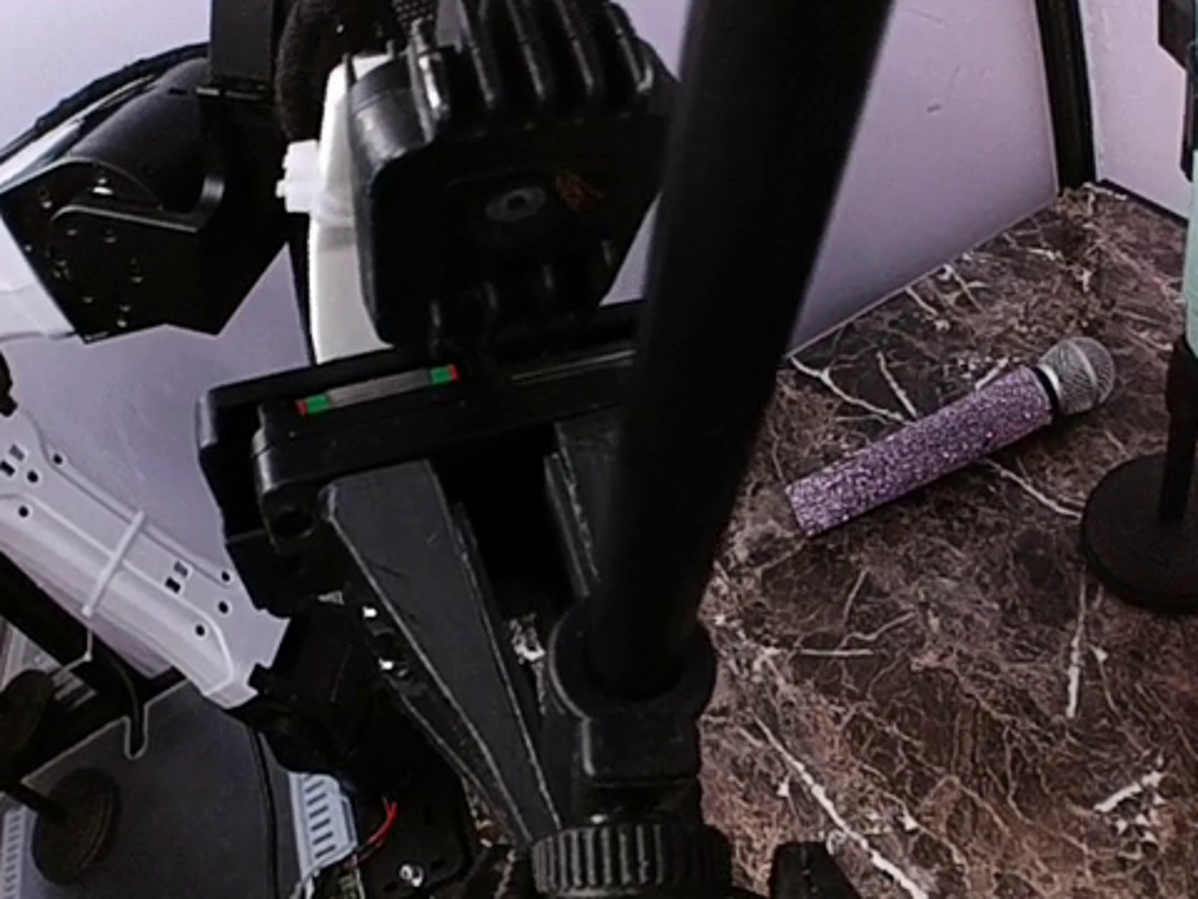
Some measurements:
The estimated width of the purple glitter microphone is 0.040 m.
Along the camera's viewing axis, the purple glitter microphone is 0.513 m out.
